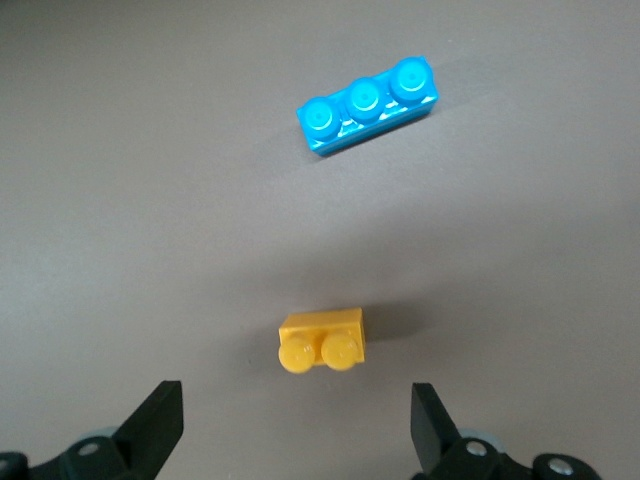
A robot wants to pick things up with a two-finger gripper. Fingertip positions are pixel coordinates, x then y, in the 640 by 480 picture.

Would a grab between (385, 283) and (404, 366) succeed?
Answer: No

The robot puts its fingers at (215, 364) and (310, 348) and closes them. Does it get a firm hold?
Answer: No

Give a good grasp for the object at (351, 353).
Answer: [[319, 306], [327, 369]]

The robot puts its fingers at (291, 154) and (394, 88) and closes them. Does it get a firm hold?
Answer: No

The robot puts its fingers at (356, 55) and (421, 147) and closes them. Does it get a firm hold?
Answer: Yes

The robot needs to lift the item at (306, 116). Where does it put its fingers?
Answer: [[354, 76], [379, 144]]

